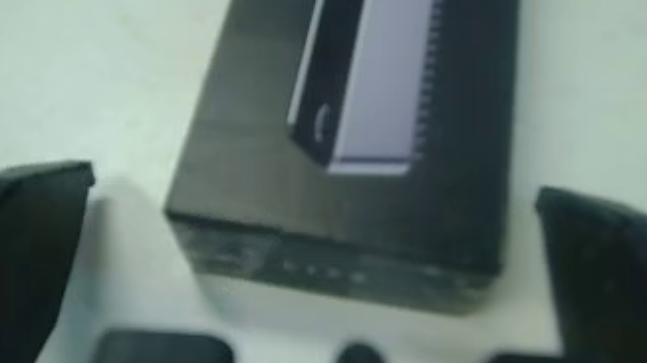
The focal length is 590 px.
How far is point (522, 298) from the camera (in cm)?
11.2
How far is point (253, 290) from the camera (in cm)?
11.2
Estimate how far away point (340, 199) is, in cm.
9.6
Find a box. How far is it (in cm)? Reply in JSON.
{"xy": [344, 161], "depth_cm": 9.8}
